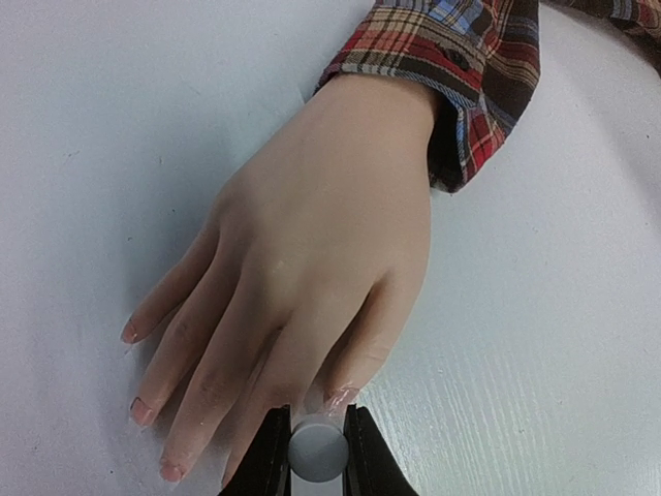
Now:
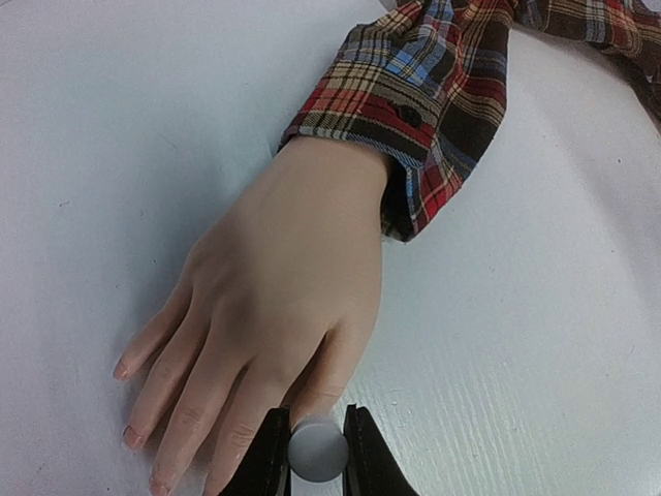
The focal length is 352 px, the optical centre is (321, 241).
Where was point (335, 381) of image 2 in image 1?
[381, 343]
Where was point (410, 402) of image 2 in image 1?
[456, 370]
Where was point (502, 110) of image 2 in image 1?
[537, 73]
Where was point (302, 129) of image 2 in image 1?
[344, 66]
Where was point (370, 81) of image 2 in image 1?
[414, 24]
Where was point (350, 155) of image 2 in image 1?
[398, 94]
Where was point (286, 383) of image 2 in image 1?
[328, 343]
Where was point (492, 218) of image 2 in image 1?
[532, 179]
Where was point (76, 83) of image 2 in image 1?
[91, 36]
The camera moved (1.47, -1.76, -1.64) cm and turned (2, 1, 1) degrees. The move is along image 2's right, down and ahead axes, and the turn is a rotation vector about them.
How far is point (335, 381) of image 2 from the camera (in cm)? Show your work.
In image 1: (381, 343)
Lens distortion: too large to triangulate
Depth by eye ≈ 14.1 cm
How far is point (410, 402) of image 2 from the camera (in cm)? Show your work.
In image 1: (456, 370)
Lens distortion: too large to triangulate
Depth by eye ≈ 15.5 cm
